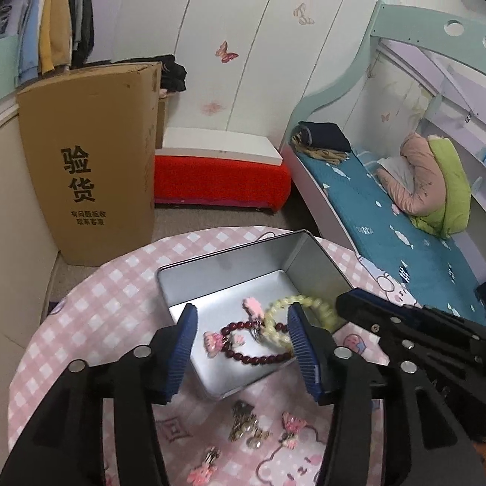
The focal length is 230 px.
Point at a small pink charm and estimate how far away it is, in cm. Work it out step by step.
Pixel: (252, 306)
Opposite edges: (247, 297), (261, 319)
Size in pixels = √((261 - 247)² + (319 - 297)²) = 26 px
True size ≈ 2.5 cm
Depth = focal length · true size / size in pixels = 230 · 2.5 / 26 = 22.1 cm
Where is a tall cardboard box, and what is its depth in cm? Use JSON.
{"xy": [86, 123], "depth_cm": 46.6}
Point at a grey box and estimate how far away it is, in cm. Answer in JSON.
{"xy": [269, 270], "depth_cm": 24.4}
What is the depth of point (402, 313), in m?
0.126
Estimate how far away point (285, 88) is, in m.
1.116
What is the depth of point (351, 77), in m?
1.047
